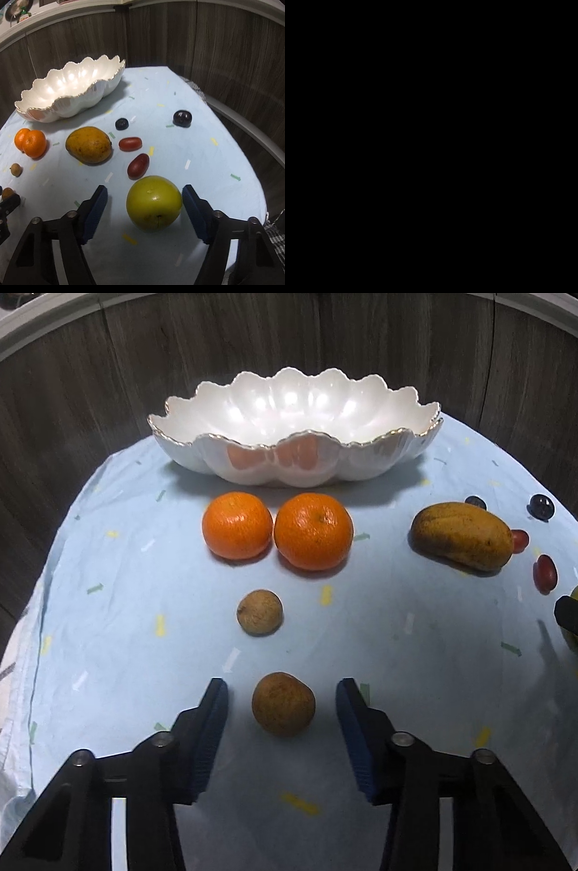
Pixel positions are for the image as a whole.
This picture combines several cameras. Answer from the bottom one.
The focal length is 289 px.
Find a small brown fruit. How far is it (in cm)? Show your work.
Pixel: (283, 704)
Endpoints: (254, 690), (311, 719)
Size in the image = sqrt((311 - 254)^2 + (719 - 690)^2) = 64 px
Actual size: about 2.6 cm
Distance from the camera = focal length * actual size / size in the image = 289 * 2.6 / 64 = 11.7 cm
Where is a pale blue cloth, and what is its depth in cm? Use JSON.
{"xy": [426, 668], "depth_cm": 13.0}
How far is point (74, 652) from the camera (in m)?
0.148
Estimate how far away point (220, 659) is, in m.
0.143
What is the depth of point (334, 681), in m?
0.132
